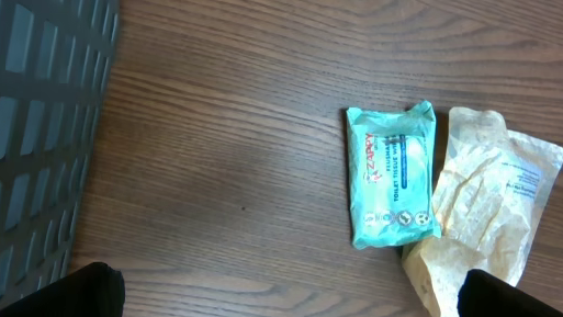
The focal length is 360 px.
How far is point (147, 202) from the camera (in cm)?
31.3
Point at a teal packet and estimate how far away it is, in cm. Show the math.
Position in the image: (390, 136)
Endpoints: (390, 114), (396, 245)
Apparent size = √((396 − 390)² + (245 − 114)²) = 131 px
Physical size ≈ 11.9 cm
Depth = focal length × physical size / apparent size = 360 × 11.9 / 131 = 32.7 cm
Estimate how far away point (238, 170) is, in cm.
31.9
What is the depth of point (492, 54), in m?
0.336
